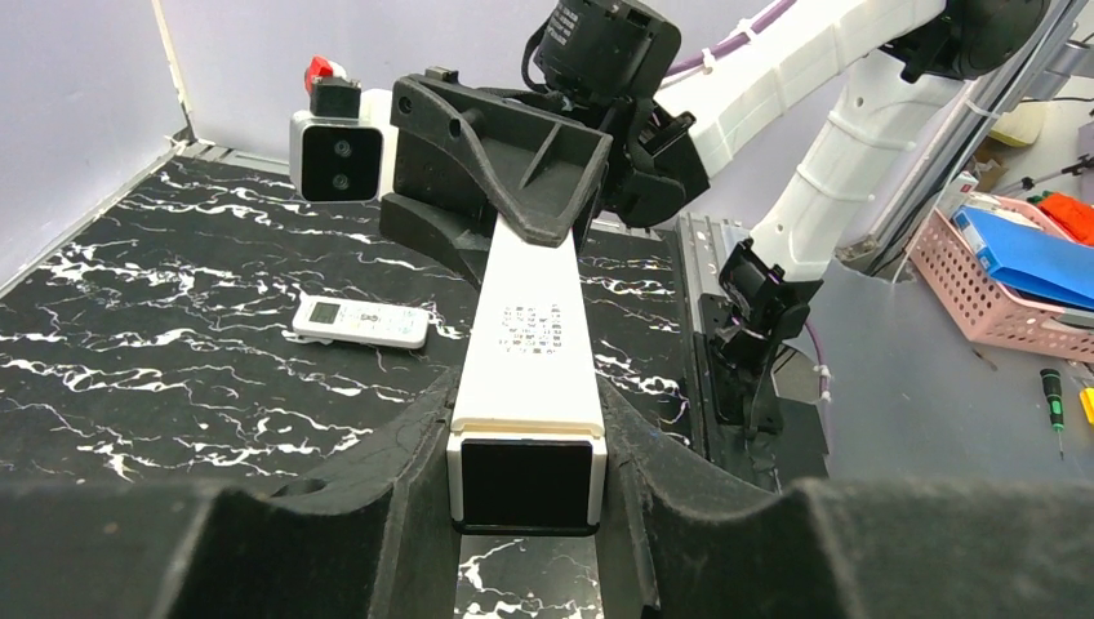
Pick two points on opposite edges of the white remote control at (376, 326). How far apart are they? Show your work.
True size ≈ 13.3 cm
Endpoints: (294, 316), (426, 332)
Apparent size = √((426 − 294)² + (332 − 316)²) = 133 px
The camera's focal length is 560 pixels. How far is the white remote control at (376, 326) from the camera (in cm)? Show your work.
Distance from the camera = focal length × true size ÷ apparent size = 560 × 13.3 ÷ 133 = 56.0 cm
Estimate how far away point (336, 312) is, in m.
0.573
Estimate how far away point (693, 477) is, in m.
0.079
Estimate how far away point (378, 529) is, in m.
0.068
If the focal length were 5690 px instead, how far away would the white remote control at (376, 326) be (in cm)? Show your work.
Distance from the camera = focal length × true size ÷ apparent size = 5690 × 13.3 ÷ 133 = 569.0 cm
